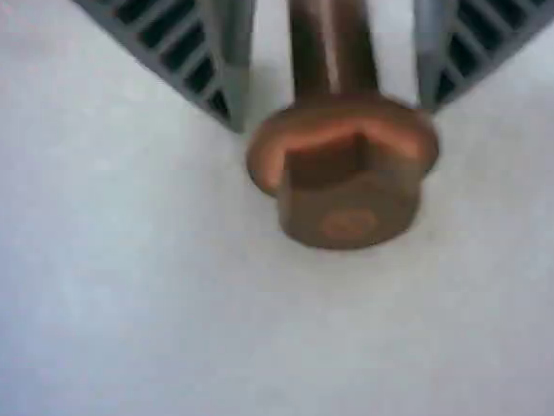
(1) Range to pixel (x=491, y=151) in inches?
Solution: 4.6 inches
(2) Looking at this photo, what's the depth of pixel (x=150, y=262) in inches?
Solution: 5.3 inches
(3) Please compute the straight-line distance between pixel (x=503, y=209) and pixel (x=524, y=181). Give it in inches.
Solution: 0.4 inches
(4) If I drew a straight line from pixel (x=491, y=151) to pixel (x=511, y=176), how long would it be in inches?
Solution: 0.4 inches
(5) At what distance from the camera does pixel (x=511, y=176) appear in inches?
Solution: 4.8 inches
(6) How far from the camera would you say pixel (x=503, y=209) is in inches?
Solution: 5.0 inches
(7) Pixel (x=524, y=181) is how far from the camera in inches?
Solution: 4.8 inches
